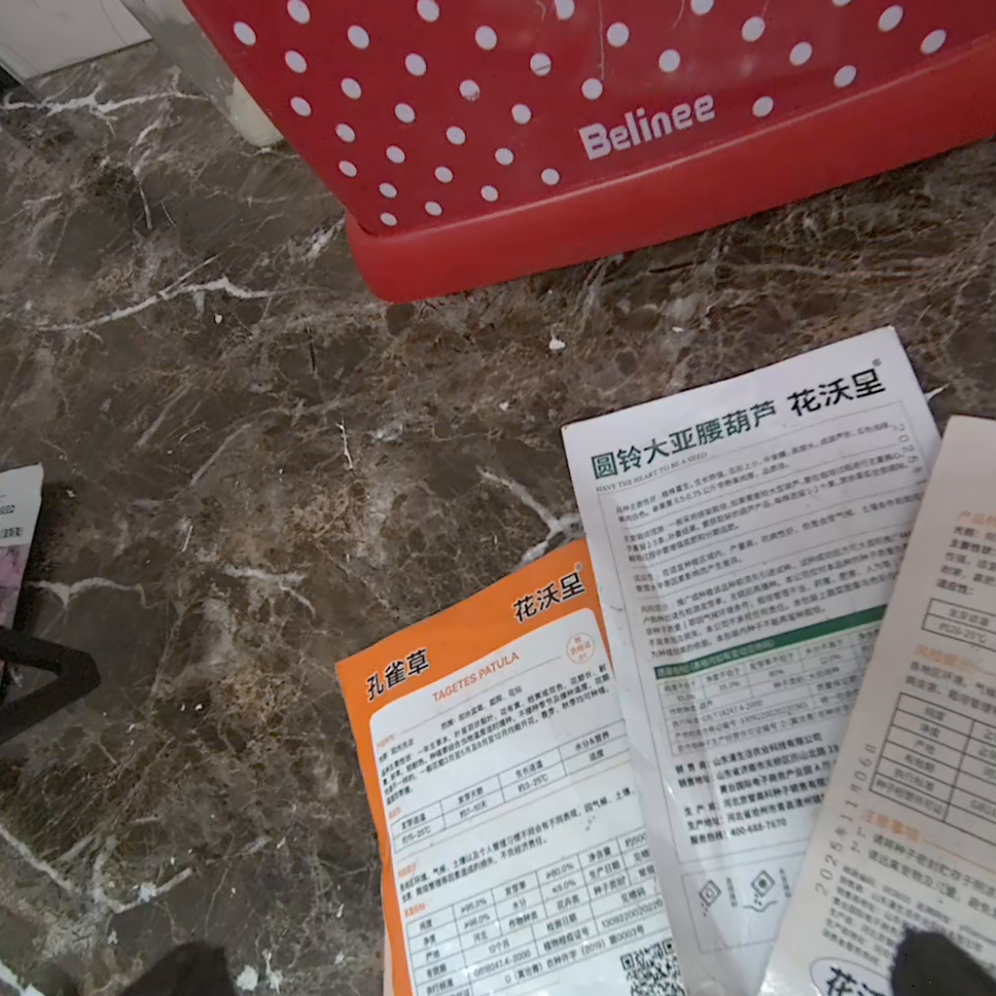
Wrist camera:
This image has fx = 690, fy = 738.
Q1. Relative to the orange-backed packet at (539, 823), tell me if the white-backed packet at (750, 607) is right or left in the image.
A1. right

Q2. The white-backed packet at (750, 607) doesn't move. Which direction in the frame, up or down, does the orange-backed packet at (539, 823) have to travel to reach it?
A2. up

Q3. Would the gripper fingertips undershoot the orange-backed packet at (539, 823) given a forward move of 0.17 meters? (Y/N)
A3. N

